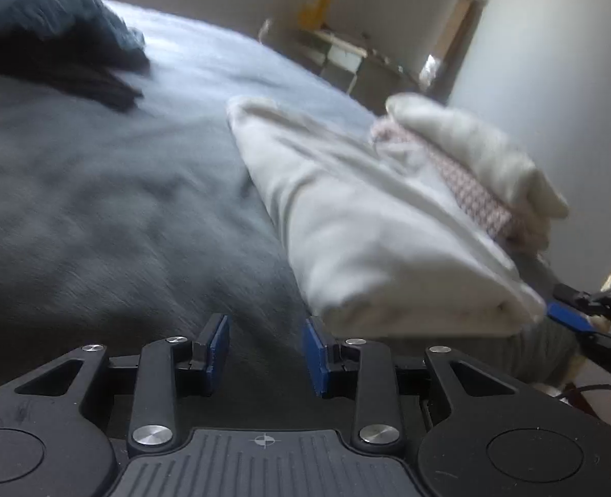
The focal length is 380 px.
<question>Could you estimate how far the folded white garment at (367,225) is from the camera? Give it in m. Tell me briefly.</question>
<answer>Roughly 0.226 meters.</answer>
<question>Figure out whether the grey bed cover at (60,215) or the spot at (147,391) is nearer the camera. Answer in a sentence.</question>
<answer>It looks like the spot at (147,391) is nearer.</answer>
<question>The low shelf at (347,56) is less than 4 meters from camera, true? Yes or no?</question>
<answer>yes</answer>
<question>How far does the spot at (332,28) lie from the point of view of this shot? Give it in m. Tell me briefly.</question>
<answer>Depth: 2.215 meters.</answer>
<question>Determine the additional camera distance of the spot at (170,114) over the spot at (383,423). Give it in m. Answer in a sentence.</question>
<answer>The spot at (170,114) sits 0.302 meters further back.</answer>
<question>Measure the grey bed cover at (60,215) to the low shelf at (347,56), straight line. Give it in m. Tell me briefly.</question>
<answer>Best guess: 1.968 meters.</answer>
